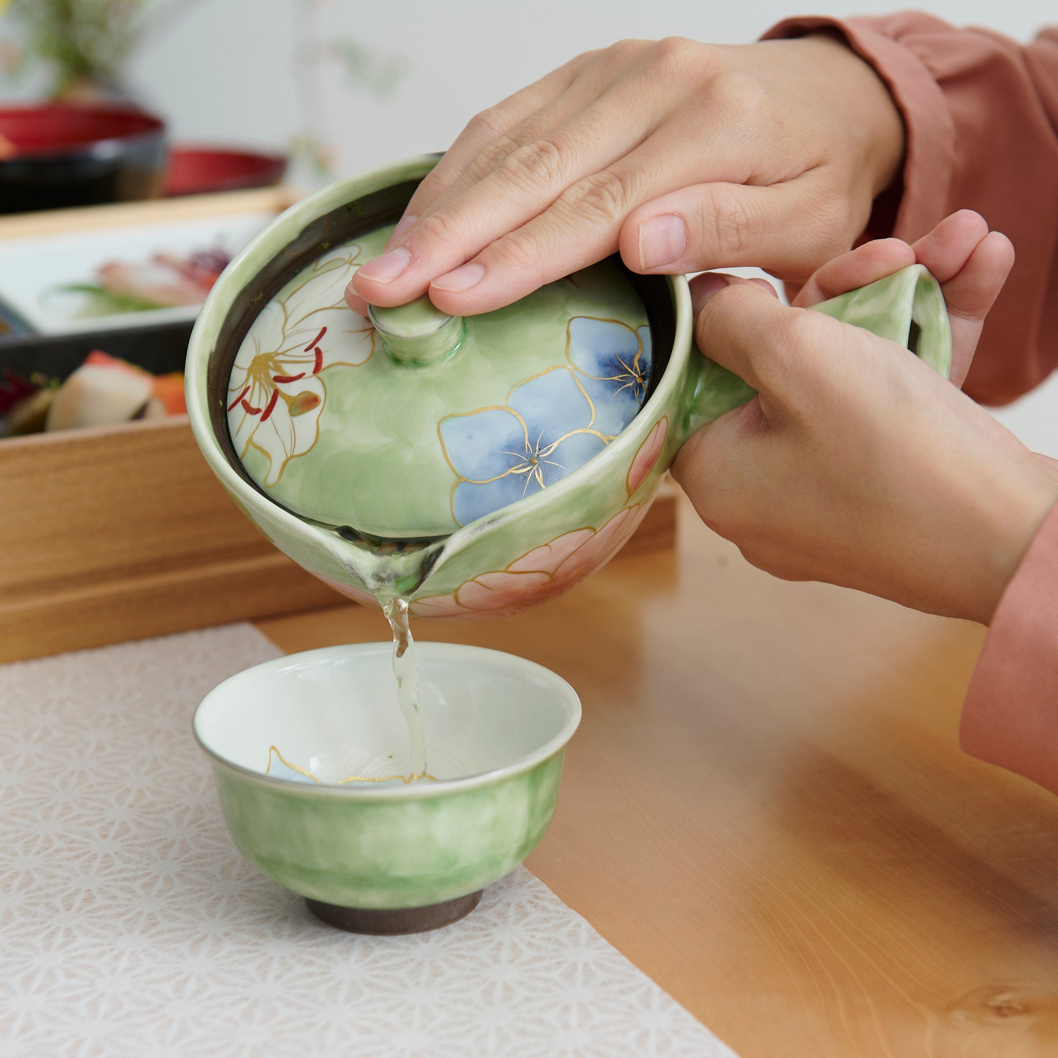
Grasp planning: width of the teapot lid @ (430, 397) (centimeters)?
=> Approx. 9.6 cm.
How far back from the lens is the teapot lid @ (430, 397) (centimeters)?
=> Approx. 41.3 cm.
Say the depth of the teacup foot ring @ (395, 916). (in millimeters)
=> Approx. 416 mm.
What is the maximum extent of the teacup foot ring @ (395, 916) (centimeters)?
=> Approx. 3.6 cm.
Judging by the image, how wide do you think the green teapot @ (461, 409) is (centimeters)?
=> Approx. 10.6 cm.
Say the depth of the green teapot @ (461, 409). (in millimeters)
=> Approx. 411 mm.
